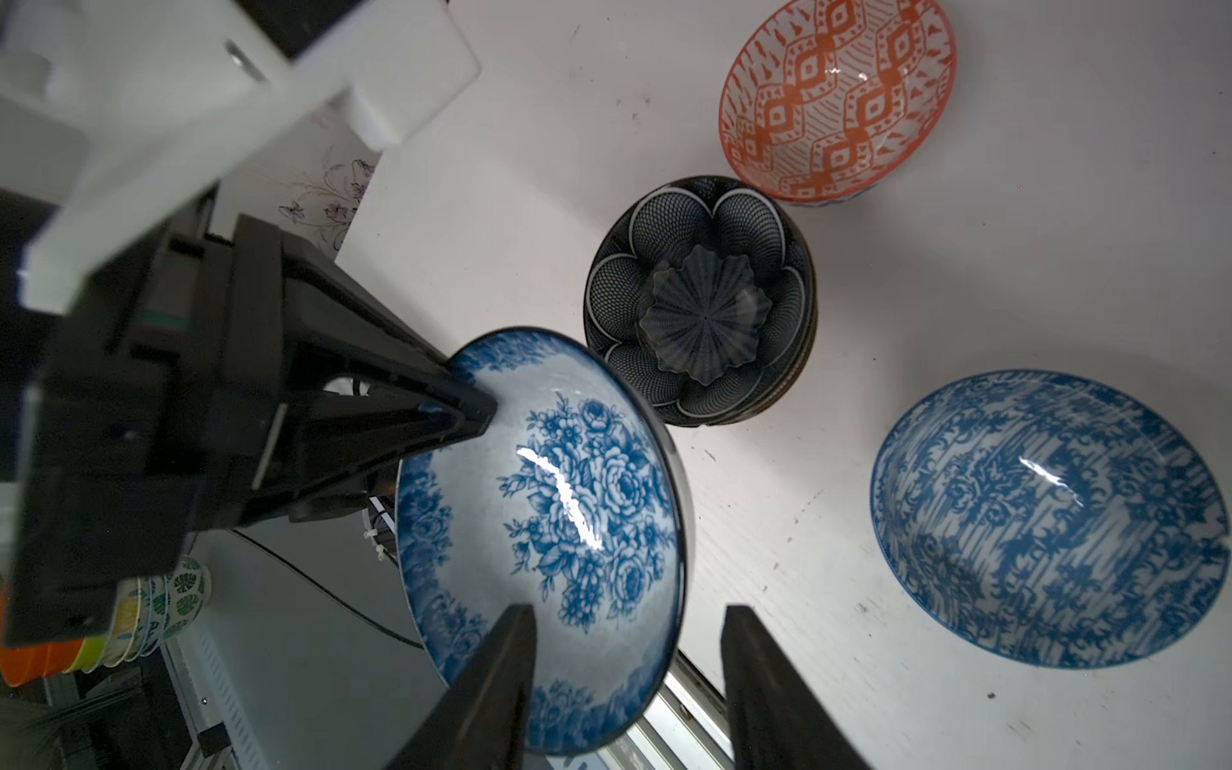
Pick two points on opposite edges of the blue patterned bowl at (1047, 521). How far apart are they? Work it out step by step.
Real size ≈ 11.6 cm
Opposite edges: (1015, 660), (1085, 379)
Size in pixels = sqrt((1085 - 1015)^2 + (660 - 379)^2) = 290 px
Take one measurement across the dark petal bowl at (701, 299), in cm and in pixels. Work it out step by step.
Real size ≈ 11.7 cm
Opposite edges: (622, 216), (792, 382)
Size in pixels = sqrt((792 - 622)^2 + (382 - 216)^2) = 238 px
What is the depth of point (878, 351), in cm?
26.4
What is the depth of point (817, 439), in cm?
27.5
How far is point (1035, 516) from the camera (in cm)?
21.9
